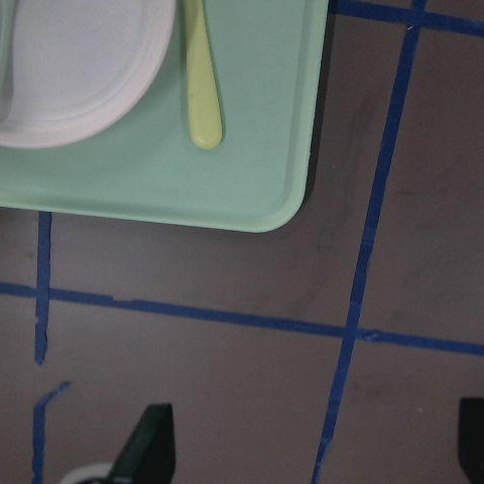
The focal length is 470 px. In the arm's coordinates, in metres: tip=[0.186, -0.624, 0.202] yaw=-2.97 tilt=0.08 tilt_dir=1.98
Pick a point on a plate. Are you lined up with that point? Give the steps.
Plate: pixel (87, 55)
Going straight down, the gripper lands at: (290, 270)
Offset right in the picture ≈ -0.136 m
Offset up in the picture ≈ 0.158 m
Picture right, in the arm's axes = (cos(yaw), sin(yaw)) = (cos(-2.97), sin(-2.97)) = (-0.985, -0.171)
Picture up, in the arm's axes = (-sin(yaw), cos(yaw)) = (0.171, -0.985)
Move = offset right × picture right + offset up × picture up = -0.136 × (-0.985, -0.171) + 0.158 × (0.171, -0.985) = (0.161, -0.132) m
Target = tip + move = (0.186, -0.624) + (0.161, -0.132) = (0.347, -0.756) m
Length of the move = √(0.161² + (-0.132)²) = 0.208 m
Lined up (within 0.02 m)? 0.208 ≥ 0.02, so no
